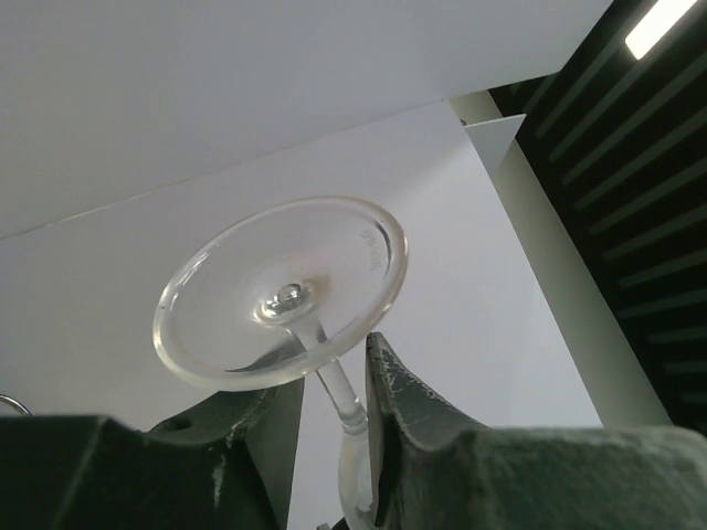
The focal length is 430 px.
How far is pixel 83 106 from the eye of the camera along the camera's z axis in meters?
0.56

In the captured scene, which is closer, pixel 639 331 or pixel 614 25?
pixel 614 25

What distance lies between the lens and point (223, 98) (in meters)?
0.64

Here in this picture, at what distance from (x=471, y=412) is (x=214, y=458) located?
748mm

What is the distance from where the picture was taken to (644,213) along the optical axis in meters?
1.84

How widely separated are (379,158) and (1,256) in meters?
0.69

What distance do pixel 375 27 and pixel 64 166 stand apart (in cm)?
50.9

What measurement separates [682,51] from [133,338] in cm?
188.1

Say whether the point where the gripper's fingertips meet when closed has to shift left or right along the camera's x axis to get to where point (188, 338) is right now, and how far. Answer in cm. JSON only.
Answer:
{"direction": "left", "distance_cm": 4.8}

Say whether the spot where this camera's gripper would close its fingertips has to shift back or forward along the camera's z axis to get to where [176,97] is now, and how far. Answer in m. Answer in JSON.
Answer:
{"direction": "forward", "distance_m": 0.458}

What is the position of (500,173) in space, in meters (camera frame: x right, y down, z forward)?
(0.801, -0.536, 2.420)

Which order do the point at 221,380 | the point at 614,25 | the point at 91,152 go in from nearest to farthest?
the point at 221,380 < the point at 91,152 < the point at 614,25

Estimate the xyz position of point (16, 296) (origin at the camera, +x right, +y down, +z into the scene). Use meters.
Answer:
(-0.571, 0.046, 0.707)

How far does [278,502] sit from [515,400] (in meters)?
0.74

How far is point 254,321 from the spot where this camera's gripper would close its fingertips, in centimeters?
2.9

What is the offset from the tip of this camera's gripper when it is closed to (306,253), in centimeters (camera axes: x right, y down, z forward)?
(-1.2, -3.1, 1.7)

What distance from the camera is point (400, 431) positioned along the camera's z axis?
2.63 inches

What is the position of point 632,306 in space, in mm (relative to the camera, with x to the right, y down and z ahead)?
(1356, 187, 2111)

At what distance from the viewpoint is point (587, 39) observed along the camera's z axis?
5.915 feet

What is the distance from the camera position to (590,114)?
1.92 meters

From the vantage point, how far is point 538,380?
763mm

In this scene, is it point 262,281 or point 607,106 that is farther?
point 607,106

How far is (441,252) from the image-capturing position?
2.621ft

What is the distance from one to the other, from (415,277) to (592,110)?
1.64 metres

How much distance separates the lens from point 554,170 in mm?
2293

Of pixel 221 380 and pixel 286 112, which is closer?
pixel 221 380

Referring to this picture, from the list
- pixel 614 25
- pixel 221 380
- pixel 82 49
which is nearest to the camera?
pixel 221 380
